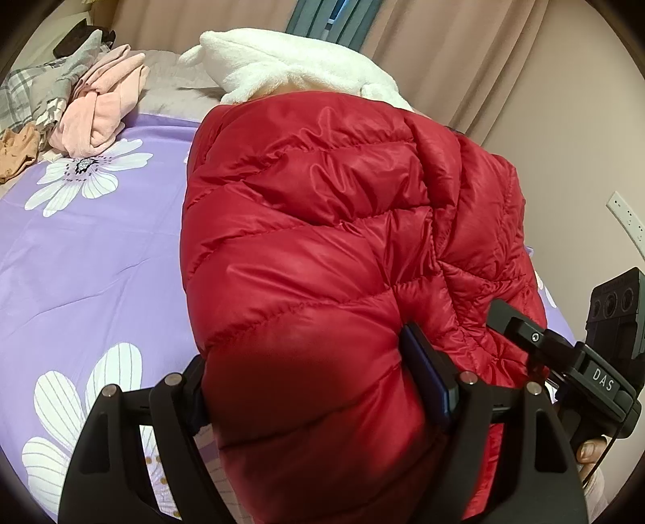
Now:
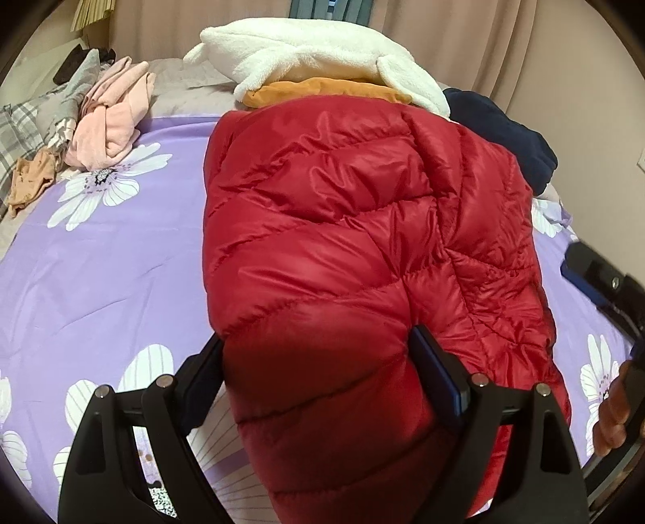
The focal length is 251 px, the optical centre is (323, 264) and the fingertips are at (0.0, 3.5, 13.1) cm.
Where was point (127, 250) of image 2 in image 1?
[102, 246]
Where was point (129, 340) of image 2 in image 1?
[102, 334]
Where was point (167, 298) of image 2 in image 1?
[140, 297]
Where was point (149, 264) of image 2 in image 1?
[125, 263]
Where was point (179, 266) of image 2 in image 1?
[154, 268]
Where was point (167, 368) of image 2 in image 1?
[137, 367]
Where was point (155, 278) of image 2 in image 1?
[129, 277]
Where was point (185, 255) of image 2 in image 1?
[161, 259]
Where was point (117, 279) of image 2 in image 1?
[92, 273]
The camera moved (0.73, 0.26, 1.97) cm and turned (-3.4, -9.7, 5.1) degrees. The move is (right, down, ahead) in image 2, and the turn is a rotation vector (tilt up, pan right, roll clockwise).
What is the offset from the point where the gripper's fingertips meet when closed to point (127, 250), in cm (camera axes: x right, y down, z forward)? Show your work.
In image 1: (102, 246)
Lens distortion: too large to triangulate
Depth by eye ≈ 20.2 cm
Right of the camera ≈ -20.5 cm
Down from the camera ≈ -1.5 cm
From the fingertips = (right, down, depth) − fingertips = (-20.5, -1.5, 20.2) − (0.0, 3.5, 13.1) = (-20.5, -5.0, 7.1) cm
Would the fingertips close on that exact spot? no
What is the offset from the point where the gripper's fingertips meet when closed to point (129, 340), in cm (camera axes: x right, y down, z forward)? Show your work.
In image 1: (102, 334)
Lens distortion: too large to triangulate
Depth by eye ≈ 14.9 cm
Right of the camera ≈ -15.6 cm
Down from the camera ≈ 6.2 cm
From the fingertips = (right, down, depth) − fingertips = (-15.6, 6.2, 14.9) − (0.0, 3.5, 13.1) = (-15.6, 2.7, 1.8) cm
Would the fingertips close on that exact spot? no
